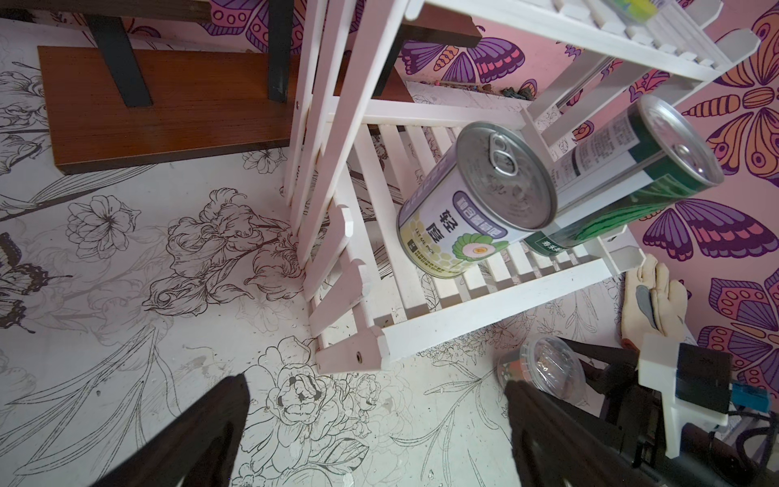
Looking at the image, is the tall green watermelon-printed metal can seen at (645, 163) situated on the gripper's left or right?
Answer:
right
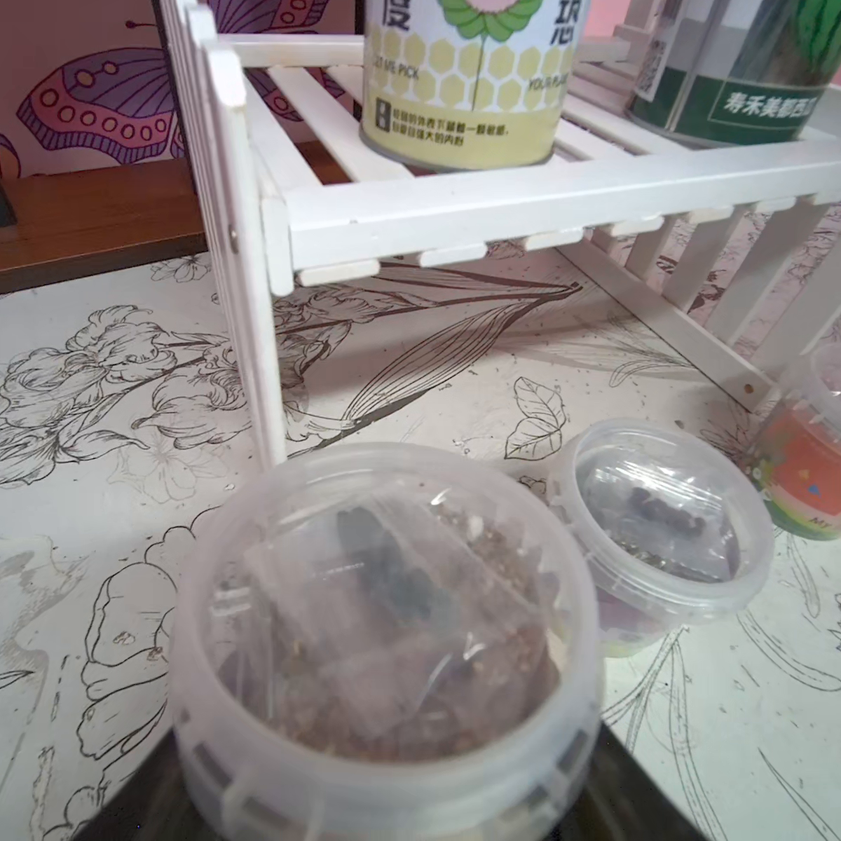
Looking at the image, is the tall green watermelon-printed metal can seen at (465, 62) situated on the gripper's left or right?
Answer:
right
